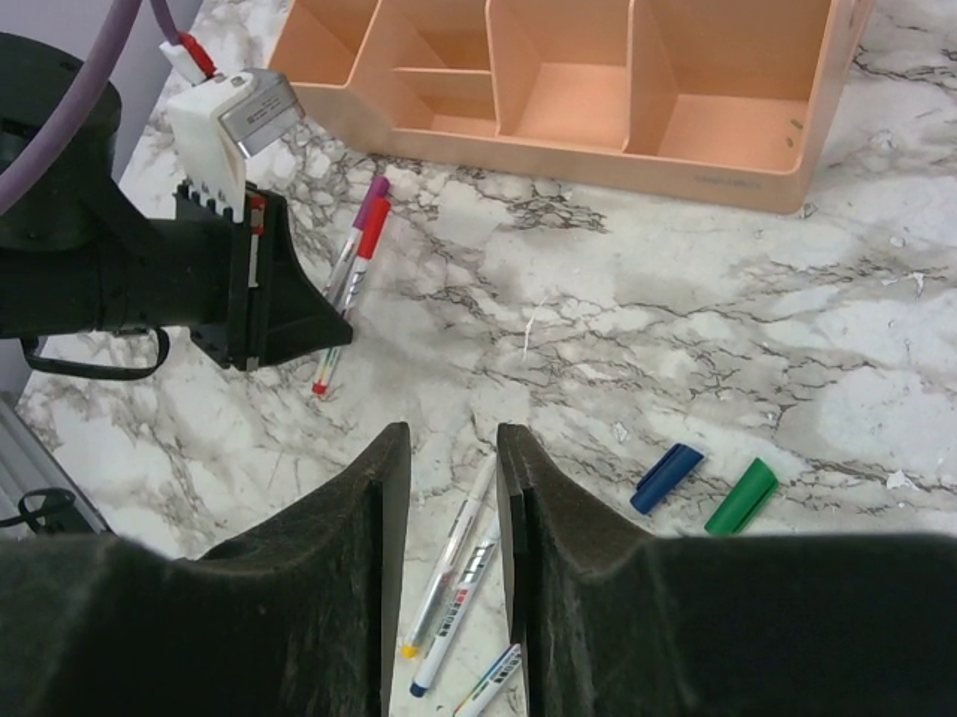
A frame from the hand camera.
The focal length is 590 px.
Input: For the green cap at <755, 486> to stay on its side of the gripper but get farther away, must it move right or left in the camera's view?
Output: right
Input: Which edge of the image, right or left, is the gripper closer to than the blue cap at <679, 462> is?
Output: left
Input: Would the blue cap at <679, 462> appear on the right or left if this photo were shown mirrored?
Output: left
